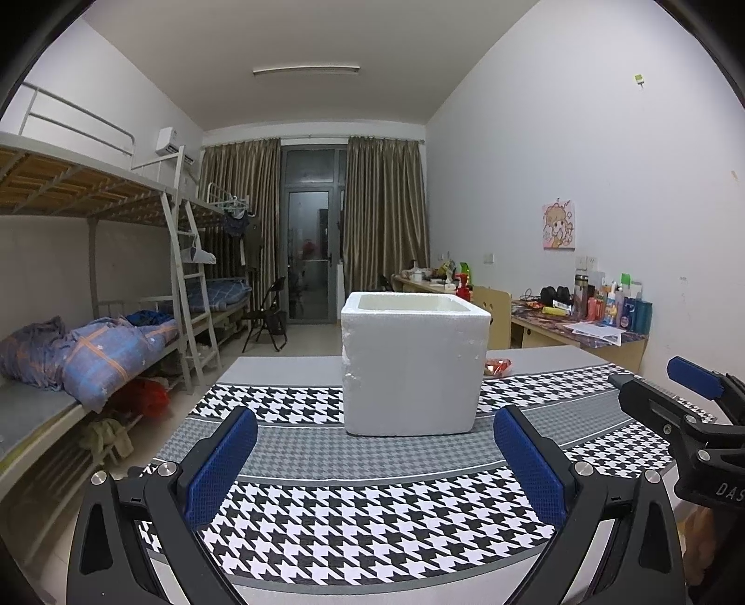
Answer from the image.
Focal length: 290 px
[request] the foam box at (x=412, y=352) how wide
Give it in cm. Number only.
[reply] 16.1
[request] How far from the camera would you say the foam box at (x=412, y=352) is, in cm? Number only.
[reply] 30.7
